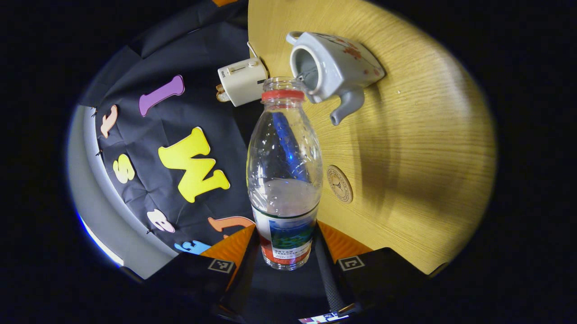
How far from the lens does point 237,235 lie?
0.363 feet

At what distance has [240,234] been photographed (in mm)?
112

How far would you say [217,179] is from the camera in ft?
2.00

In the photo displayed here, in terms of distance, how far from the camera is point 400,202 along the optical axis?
14.7 centimetres

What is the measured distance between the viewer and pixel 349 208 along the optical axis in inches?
12.89

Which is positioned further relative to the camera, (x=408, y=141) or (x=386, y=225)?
(x=386, y=225)

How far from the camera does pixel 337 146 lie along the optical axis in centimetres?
26.1

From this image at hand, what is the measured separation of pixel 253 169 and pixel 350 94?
0.11 m

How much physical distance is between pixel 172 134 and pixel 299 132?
750 millimetres

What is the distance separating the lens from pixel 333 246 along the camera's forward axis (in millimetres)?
92

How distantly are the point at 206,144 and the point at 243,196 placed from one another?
1.073 ft

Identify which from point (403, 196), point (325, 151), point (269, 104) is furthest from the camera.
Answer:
point (325, 151)

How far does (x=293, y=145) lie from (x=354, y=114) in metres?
0.14

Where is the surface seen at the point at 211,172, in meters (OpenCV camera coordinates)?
(-0.350, 0.036, 0.601)

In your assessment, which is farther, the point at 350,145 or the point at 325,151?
the point at 325,151

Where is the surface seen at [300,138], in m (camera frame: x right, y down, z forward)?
(0.008, -0.020, 0.090)

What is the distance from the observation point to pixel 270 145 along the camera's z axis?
89 millimetres

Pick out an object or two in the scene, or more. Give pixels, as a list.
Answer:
- teapot (333, 67)
